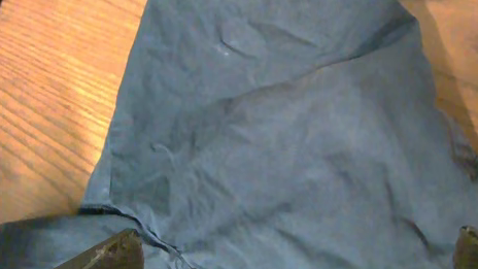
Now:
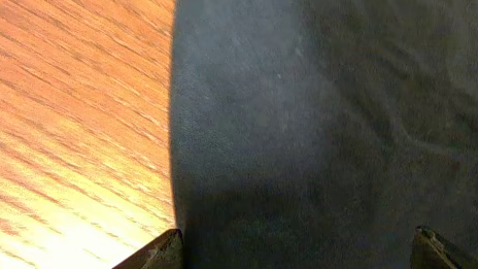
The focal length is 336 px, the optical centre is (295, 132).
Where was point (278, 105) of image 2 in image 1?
[180, 51]
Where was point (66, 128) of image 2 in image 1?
[112, 78]
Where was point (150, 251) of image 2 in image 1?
on the gripper
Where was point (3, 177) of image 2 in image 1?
[97, 98]
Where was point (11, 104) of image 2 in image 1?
[96, 73]
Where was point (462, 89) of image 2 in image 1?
[265, 21]
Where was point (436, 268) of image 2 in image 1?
on the gripper
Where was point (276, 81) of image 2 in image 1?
[179, 42]
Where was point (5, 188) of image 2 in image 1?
[98, 101]
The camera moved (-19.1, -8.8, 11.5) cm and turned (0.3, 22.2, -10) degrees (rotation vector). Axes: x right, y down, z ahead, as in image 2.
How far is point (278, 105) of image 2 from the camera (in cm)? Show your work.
In image 1: (180, 51)
Lens distortion: small
With the camera's turn undone = (180, 51) rotated by (-0.3, -22.2, 10) degrees = (25, -3)
Disparity in x = 25 - 278 = -253 px
Pixels from centre = 25 - 295 = -270 px
Depth = (focal length * move right - pixels from centre * move ahead) / disparity = (336 * (-19.1) - (-270) * 11.5) / (-253) = (-6417.6 - (-3105)) / (-253) = -3312.6 / (-253) = 13.1 cm
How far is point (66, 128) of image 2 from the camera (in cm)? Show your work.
In image 1: (112, 78)
Lens distortion: small
With the camera's turn undone = (112, 78) rotated by (-0.3, -22.2, 10) degrees = (-95, 3)
Disparity in x = -95 - 66 = -161 px
Pixels from centre = -95 - 295 = -390 px
Depth = (focal length * move right - pixels from centre * move ahead) / disparity = (336 * (-19.1) - (-390) * 11.5) / (-161) = (-6417.6 - (-4485)) / (-161) = -1932.6 / (-161) = 12.0 cm
